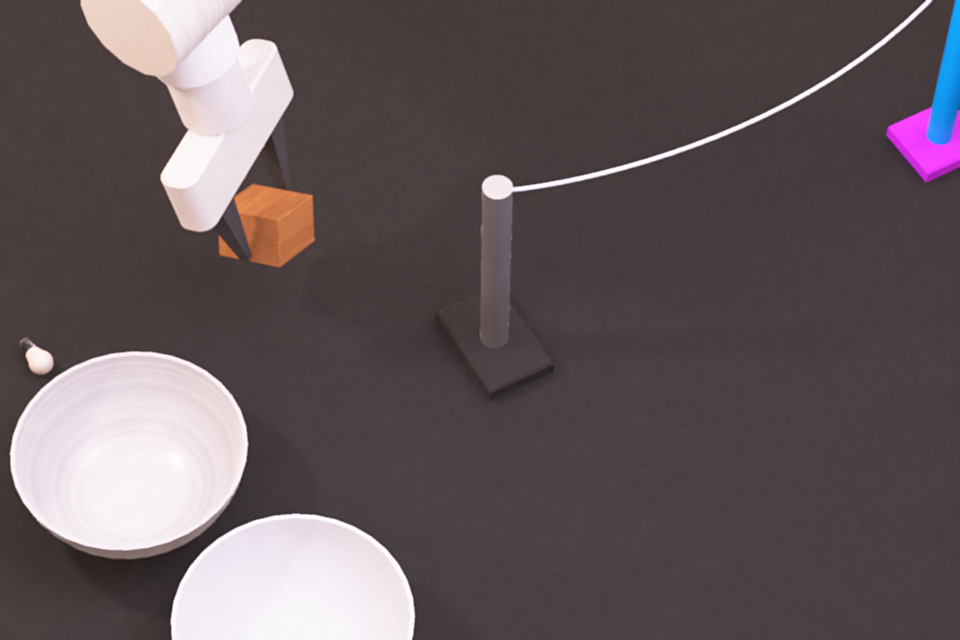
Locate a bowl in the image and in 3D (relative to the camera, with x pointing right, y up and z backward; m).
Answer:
(129,454), at (-0.279, -0.107, -2.169)

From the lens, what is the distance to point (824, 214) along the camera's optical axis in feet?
7.62

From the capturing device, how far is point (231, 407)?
2124 millimetres

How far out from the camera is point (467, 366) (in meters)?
2.22

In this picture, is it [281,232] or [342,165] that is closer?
[281,232]

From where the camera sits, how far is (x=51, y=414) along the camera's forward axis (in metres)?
2.14

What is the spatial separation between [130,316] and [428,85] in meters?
0.35

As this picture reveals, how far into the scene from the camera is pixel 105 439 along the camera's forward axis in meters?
2.17

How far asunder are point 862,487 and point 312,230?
48.7cm

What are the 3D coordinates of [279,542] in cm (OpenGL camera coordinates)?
(-15.3, -17.0, -208.1)

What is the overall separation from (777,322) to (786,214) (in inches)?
4.51

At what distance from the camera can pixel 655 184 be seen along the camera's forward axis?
7.678 ft

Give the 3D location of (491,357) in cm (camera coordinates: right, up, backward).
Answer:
(0.9, -3.1, -221.4)

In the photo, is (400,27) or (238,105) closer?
(238,105)

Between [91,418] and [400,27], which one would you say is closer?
[91,418]

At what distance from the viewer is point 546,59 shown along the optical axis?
2.42 m

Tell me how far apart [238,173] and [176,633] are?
35.9cm

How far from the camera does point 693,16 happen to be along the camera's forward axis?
245.4 centimetres
